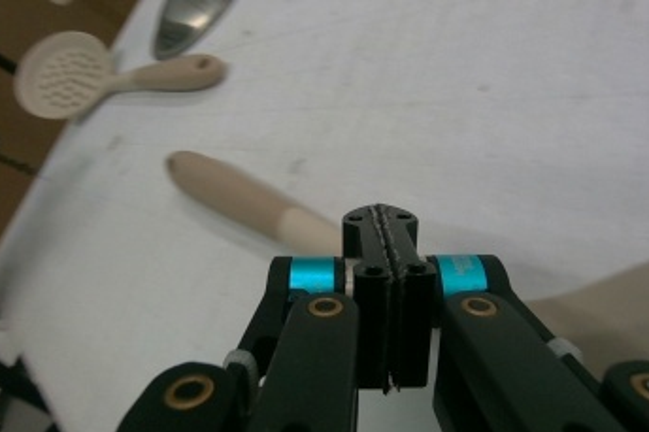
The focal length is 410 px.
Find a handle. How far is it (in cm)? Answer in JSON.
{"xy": [246, 202], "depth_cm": 17.7}
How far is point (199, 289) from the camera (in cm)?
19.1
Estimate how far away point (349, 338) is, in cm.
6.0
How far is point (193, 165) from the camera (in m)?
0.203
